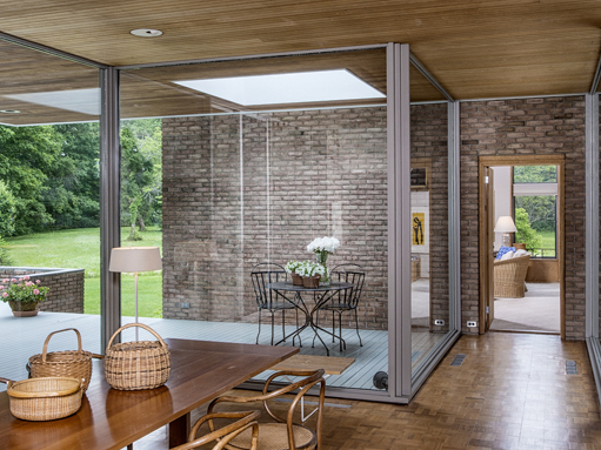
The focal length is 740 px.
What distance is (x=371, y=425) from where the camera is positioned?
522 centimetres

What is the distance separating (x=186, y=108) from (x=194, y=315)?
5.88ft

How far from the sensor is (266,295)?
6.22 meters

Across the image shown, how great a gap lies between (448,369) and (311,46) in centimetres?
343

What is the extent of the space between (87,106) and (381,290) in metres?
2.99

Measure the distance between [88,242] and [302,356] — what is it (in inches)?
82.6

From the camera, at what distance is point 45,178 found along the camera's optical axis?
5711 mm

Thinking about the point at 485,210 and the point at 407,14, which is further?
the point at 485,210

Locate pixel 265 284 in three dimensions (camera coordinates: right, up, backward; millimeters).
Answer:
(-299, -508, -6241)

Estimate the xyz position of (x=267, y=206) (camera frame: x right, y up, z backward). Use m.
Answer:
(-0.28, 0.16, -6.26)

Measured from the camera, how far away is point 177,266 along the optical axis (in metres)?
6.42

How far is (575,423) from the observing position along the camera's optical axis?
17.5 ft

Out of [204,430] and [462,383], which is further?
[462,383]

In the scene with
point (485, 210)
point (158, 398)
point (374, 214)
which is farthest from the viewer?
point (485, 210)

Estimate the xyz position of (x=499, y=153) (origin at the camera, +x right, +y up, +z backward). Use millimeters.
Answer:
(2442, 877, -9290)

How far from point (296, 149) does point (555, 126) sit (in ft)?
14.1

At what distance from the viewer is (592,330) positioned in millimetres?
8173

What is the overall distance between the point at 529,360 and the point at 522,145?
9.15 feet

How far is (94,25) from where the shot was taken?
5162mm

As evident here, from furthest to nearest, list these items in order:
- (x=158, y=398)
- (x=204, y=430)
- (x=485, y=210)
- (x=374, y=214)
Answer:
(x=485, y=210) → (x=374, y=214) → (x=204, y=430) → (x=158, y=398)

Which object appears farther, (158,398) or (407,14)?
(407,14)

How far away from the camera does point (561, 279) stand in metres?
9.00

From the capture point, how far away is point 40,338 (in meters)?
5.60
